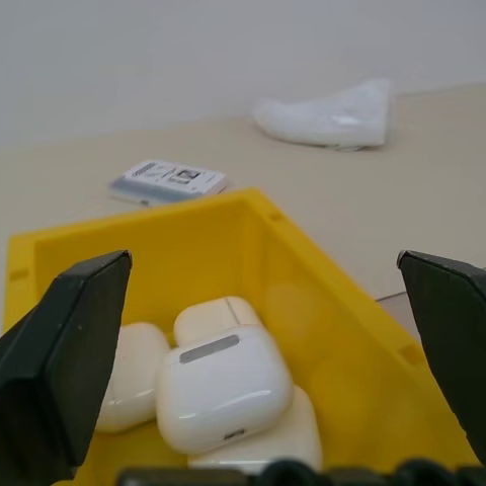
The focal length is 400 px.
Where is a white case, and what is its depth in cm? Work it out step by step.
Location: (224, 390)
Endpoints: (157, 413), (284, 365)
Apparent size = sqrt((284 - 157)^2 + (413 - 365)^2) = 136 px
Real size: about 5.0 cm
Distance from the camera = focal length * real size / apparent size = 400 * 5.0 / 136 = 14.7 cm
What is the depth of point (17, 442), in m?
0.060
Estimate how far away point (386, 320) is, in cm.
12.7
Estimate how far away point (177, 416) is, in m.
0.141
